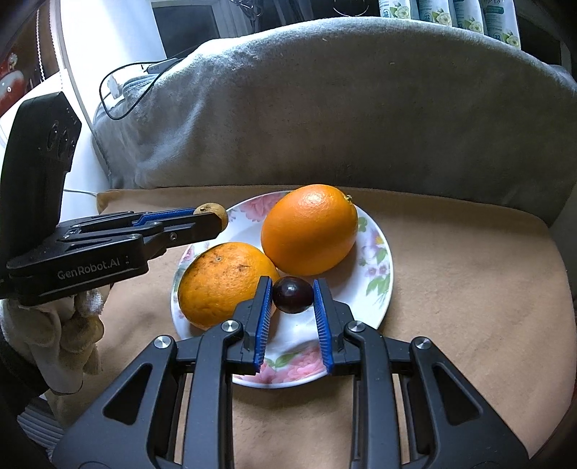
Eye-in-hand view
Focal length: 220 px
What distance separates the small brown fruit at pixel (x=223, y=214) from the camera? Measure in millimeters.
Around 160mm.
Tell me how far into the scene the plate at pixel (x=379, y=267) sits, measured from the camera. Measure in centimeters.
Around 14.7cm.
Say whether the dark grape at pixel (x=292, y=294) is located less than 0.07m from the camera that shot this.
No.
